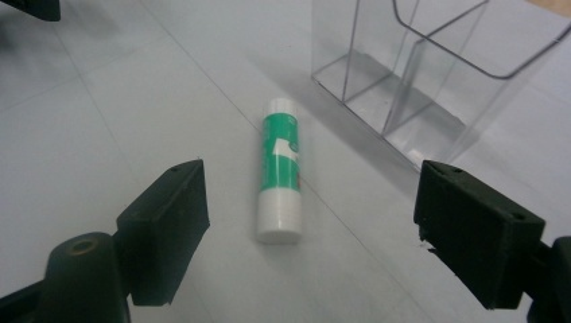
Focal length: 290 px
**Question:** How long would a straight line from the glue stick at (282, 170) to the white table at (101, 121) be? A rough figure will do.
**Answer:** 163 mm

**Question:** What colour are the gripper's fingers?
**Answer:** The gripper's fingers are black.

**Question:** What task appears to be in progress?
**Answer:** Apparently picking up a glue stick.

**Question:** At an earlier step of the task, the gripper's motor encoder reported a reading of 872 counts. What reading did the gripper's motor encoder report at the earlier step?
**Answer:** 872 counts.

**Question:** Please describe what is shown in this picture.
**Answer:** A green and white glue stick lies on a white surface between two black gripper fingers, with a clear plastic container and a dark cable nearby.

